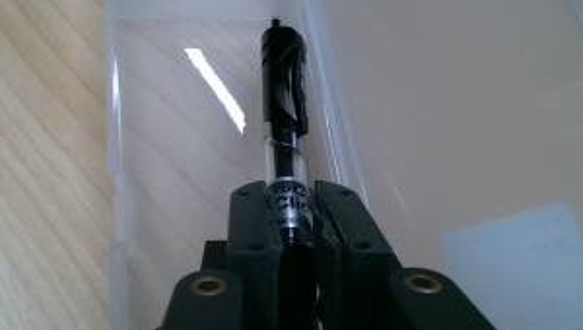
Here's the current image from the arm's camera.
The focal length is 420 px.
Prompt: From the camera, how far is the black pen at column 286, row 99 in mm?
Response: 113 millimeters

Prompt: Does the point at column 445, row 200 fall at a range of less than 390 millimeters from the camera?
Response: yes

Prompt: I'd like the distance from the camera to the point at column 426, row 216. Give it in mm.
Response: 164 millimeters

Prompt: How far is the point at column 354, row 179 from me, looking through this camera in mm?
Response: 162 millimeters

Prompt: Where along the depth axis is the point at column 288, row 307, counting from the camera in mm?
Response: 86 millimeters

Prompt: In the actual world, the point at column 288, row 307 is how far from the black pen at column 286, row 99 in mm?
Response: 54 millimeters

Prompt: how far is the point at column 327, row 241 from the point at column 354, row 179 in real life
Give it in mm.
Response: 83 millimeters

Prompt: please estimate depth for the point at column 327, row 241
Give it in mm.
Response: 82 millimeters

